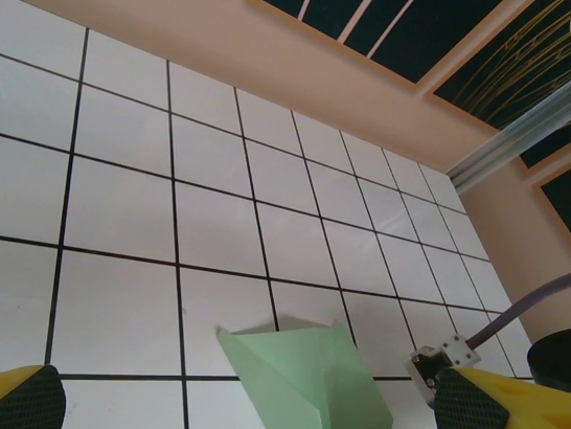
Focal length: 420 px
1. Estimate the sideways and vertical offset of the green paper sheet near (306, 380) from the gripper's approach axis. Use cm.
right 6; down 22
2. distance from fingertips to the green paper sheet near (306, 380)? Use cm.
31
